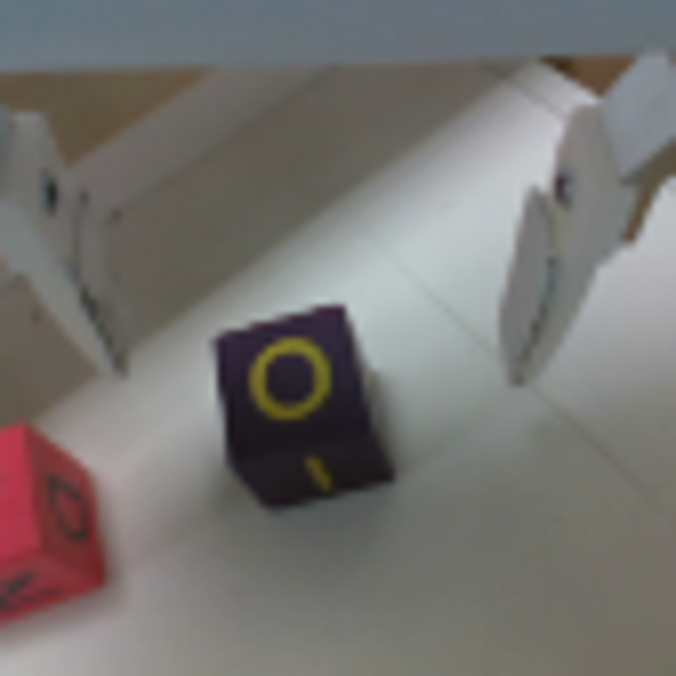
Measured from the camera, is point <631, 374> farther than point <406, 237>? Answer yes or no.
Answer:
No.
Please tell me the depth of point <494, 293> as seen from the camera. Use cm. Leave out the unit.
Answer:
23.8
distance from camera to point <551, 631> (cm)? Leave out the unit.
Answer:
19.0
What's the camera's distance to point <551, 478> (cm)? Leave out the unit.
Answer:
20.8
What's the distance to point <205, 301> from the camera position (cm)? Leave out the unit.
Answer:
25.7
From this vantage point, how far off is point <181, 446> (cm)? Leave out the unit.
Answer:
23.5
